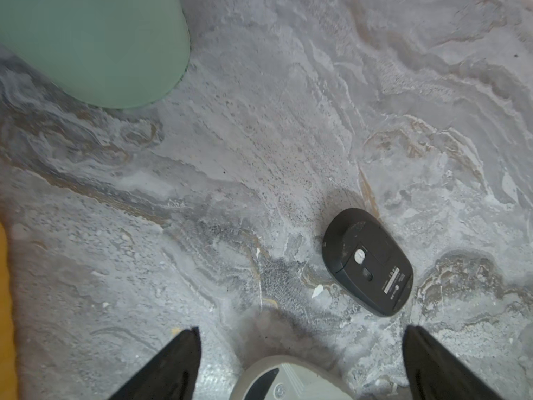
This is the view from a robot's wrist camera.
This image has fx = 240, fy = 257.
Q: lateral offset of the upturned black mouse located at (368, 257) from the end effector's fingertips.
It's 5.3 cm to the right.
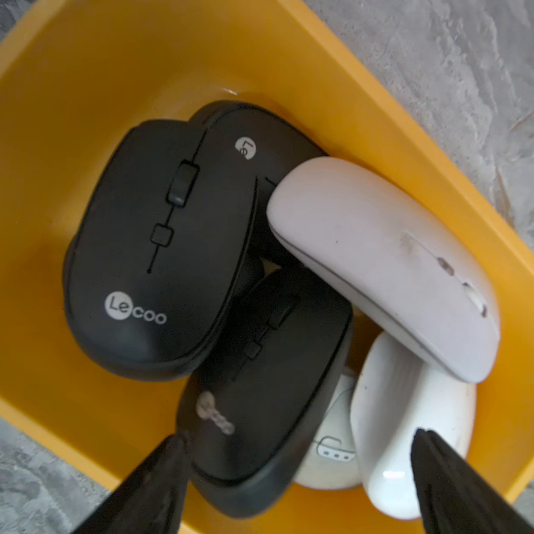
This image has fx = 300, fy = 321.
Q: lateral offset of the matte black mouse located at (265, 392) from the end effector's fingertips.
It's 1.3 cm to the left.
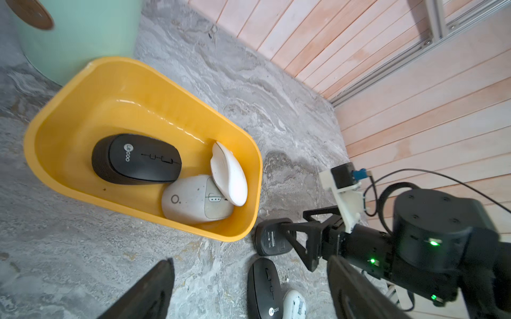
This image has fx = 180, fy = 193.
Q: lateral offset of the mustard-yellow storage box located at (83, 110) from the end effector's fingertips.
It's 18.9 cm to the left.
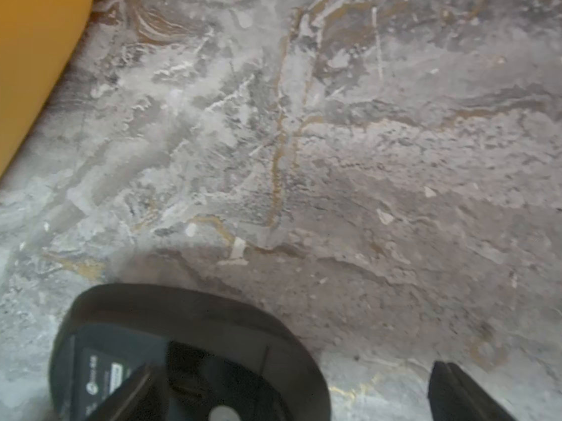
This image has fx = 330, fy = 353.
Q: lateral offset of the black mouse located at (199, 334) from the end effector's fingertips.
It's 3.1 cm to the left.
